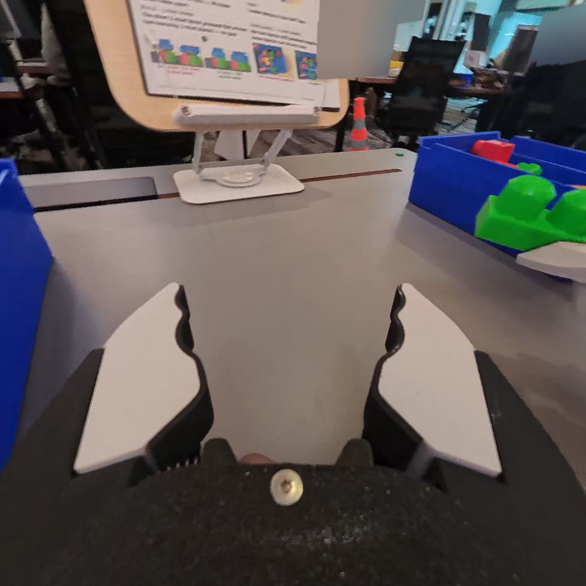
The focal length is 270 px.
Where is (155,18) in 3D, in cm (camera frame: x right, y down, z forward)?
(-16.6, -33.1, 33.3)

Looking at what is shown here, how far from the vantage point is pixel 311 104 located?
426mm

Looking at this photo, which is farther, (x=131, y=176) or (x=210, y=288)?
(x=131, y=176)

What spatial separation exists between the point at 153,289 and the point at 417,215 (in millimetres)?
425

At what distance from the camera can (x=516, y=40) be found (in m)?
2.315

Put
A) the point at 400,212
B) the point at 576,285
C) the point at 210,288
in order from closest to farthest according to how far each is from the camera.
the point at 576,285, the point at 210,288, the point at 400,212

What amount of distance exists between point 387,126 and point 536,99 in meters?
1.596

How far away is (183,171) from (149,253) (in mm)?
294

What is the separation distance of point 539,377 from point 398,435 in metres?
0.254

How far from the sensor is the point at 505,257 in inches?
14.95

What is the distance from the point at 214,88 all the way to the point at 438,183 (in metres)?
0.361

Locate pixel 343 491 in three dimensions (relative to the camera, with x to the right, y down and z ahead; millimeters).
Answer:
(9, 36, 48)

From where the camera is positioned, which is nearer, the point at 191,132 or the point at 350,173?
the point at 350,173

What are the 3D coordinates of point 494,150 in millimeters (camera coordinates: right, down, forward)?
(343, -243, 470)

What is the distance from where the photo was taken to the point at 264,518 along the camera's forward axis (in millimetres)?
44

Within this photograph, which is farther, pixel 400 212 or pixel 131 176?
pixel 131 176

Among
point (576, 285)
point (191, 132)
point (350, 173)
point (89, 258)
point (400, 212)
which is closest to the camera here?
point (576, 285)

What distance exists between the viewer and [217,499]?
46 millimetres

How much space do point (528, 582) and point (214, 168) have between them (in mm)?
638

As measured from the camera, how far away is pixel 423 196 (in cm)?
47.6

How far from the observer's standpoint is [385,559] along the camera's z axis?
0.040 metres

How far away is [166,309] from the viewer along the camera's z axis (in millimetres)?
102

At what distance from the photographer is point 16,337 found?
20.0 centimetres
